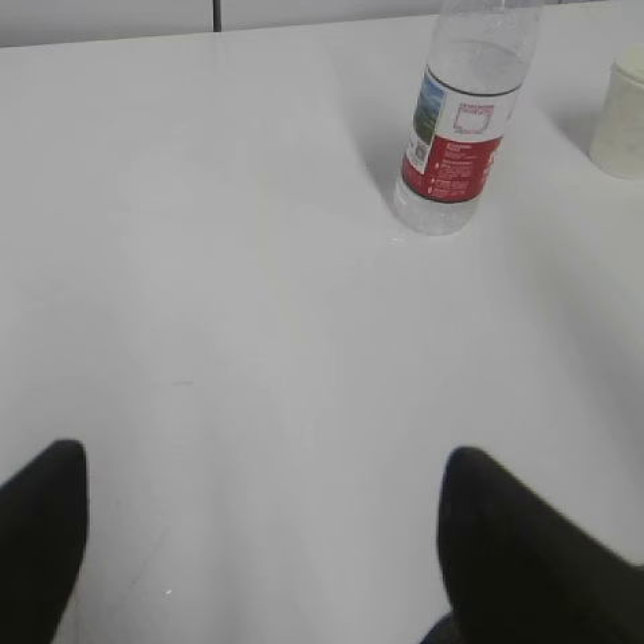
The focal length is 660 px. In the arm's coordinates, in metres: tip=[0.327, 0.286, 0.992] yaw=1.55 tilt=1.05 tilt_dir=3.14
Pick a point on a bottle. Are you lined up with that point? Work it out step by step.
Bottle: at (460, 128)
Spot straight below the gripper: below the picture
Error right in the picture ≈ 0.125 m
Error up in the picture ≈ 0.318 m
Picture right, in the arm's axes = (cos(yaw), sin(yaw)) = (cos(1.55), sin(1.55)) = (0.021, 1.000)
Picture up, in the arm's axes = (-sin(yaw), cos(yaw)) = (-1.000, 0.021)
Move = error right · picture right + error up · picture up = 0.125 · (0.021, 1.000) + 0.318 · (-1.000, 0.021) = (-0.315, 0.132) m
Goal = tip + move = (0.327, 0.286) + (-0.315, 0.132) = (0.012, 0.418) m
Length of the move = √((-0.315)² + 0.132²) = 0.342 m
Lined up (within 0.02 m)? 0.342 ≥ 0.02, so no
